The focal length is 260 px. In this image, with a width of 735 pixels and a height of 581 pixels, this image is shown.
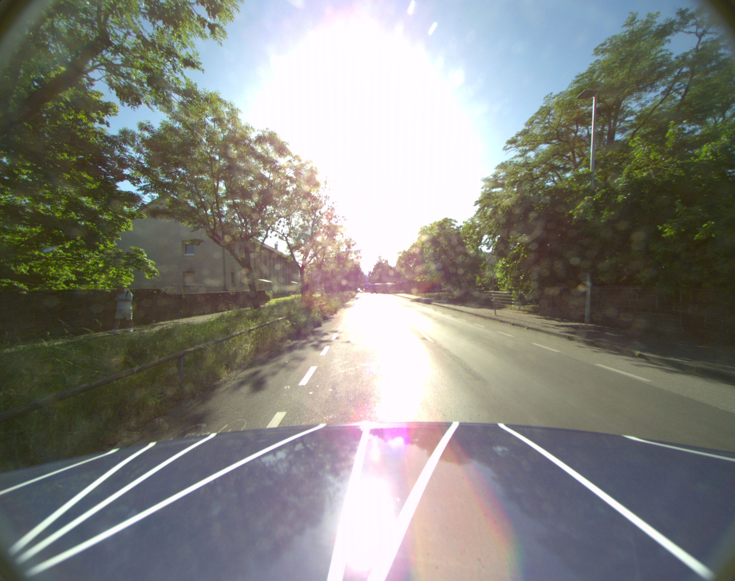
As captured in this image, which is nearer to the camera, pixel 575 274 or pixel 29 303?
pixel 29 303

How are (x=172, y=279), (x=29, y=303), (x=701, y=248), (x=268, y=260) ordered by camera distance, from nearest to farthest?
1. (x=701, y=248)
2. (x=29, y=303)
3. (x=172, y=279)
4. (x=268, y=260)

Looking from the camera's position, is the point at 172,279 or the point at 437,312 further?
the point at 172,279

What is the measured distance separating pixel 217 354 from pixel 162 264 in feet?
76.5

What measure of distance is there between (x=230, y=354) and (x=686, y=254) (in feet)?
36.7

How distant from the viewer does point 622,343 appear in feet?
24.1

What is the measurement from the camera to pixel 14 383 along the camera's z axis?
3.34 m

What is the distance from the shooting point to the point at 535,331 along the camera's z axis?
380 inches

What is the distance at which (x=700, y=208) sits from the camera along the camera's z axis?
6594 mm

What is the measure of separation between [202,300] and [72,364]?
1276 centimetres

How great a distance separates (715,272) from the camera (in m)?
5.88

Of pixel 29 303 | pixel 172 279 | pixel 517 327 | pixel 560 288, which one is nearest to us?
pixel 29 303

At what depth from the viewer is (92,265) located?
376 inches

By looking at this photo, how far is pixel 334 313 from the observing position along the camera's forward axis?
666 inches

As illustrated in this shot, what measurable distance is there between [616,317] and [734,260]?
3552 millimetres

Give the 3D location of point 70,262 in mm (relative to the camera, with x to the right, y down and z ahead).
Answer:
(-11590, -1187, 10032)

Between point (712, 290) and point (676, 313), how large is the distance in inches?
34.6

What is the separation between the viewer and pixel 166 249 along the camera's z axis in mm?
22795

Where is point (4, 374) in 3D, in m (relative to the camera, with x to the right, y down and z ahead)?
(-5.03, 1.12, 3.56)

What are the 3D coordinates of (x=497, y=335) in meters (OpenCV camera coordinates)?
(4.57, 1.51, 9.20)

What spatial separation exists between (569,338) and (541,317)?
499 cm

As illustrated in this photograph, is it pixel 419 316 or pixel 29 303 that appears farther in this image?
pixel 419 316

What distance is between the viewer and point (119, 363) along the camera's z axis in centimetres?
430
